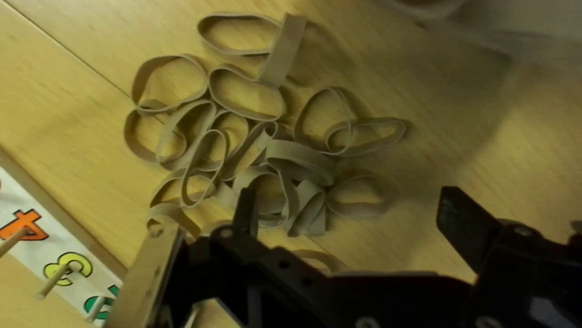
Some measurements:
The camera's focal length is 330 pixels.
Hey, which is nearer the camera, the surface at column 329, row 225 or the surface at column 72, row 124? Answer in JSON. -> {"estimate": "surface at column 72, row 124"}
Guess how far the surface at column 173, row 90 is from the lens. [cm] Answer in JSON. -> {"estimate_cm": 21.7}
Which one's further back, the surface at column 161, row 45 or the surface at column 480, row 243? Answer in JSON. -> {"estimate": "surface at column 161, row 45"}
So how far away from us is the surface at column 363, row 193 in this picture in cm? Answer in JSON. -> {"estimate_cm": 25.4}
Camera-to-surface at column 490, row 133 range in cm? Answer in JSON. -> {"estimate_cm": 23.6}
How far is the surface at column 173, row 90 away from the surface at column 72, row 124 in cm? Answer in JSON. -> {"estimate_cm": 7.4}
